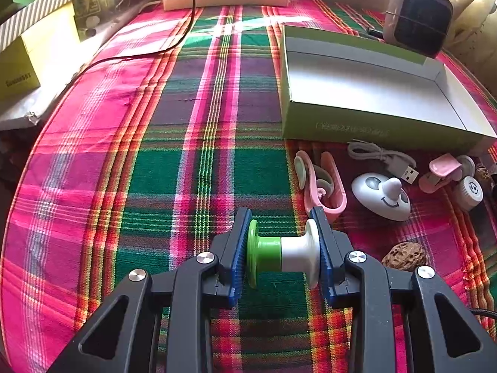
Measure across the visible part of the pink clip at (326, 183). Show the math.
True span ≈ 2.3 cm
Endpoints: (304, 190), (340, 179)
Span in the image = sqrt((340 - 304)^2 + (190 - 179)^2) = 38 px
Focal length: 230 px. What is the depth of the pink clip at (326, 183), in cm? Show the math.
Distance from the camera = focal length * true span / span in the image = 230 * 2.3 / 38 = 13.9 cm
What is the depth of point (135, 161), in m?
0.15
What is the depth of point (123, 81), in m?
0.20
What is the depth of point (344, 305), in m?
0.06
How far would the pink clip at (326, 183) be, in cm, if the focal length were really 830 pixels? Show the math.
Distance from the camera = focal length * true span / span in the image = 830 * 2.3 / 38 = 50.2 cm
